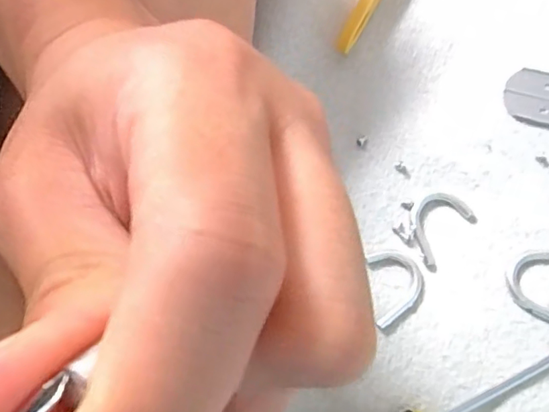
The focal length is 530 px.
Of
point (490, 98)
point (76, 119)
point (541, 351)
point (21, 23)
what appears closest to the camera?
point (76, 119)

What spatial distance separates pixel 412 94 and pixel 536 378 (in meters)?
0.184

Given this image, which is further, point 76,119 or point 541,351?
point 541,351

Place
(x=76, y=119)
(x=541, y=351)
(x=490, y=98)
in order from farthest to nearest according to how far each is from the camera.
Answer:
(x=490, y=98) → (x=541, y=351) → (x=76, y=119)

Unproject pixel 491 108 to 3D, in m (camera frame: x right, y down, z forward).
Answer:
(0.139, -0.062, 0.339)

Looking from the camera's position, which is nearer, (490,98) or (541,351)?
(541,351)

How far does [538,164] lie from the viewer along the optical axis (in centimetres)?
33.3

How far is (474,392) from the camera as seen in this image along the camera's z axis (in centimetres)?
30.1

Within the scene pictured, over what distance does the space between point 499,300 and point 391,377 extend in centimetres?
7.9

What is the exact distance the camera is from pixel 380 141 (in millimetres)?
334

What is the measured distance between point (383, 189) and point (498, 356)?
0.117 metres

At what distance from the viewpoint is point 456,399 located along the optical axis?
30.1 cm

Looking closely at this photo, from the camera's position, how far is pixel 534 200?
1.076 ft

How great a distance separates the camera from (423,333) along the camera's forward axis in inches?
12.27

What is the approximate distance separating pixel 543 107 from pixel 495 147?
41 mm

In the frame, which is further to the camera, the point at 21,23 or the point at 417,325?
the point at 417,325

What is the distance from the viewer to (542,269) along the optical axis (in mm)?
319

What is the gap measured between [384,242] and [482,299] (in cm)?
6.6

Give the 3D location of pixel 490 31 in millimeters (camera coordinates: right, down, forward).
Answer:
(142, -115, 350)

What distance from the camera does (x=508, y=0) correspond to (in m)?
0.356

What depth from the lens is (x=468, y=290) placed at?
0.317 m

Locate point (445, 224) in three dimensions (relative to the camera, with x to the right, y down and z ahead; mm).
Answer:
(105, 11, 326)

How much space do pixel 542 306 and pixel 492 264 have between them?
0.116 feet
